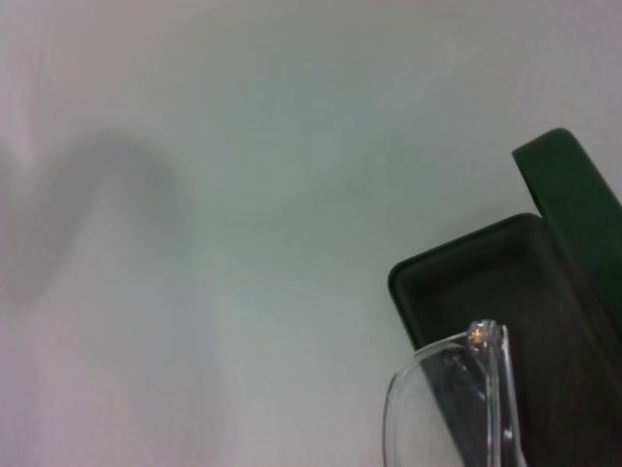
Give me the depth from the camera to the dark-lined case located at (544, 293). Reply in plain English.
Looks like 21 centimeters.
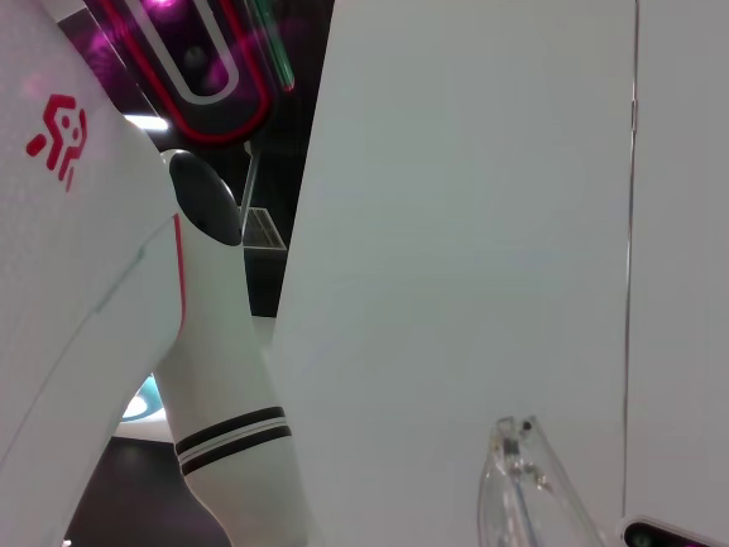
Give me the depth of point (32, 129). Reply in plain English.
Looks like 25 centimeters.
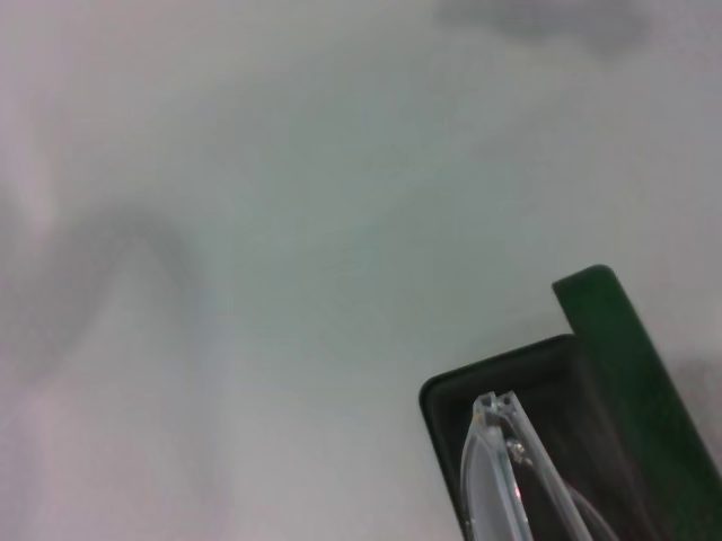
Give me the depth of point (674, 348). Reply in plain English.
Looks like 25 centimeters.
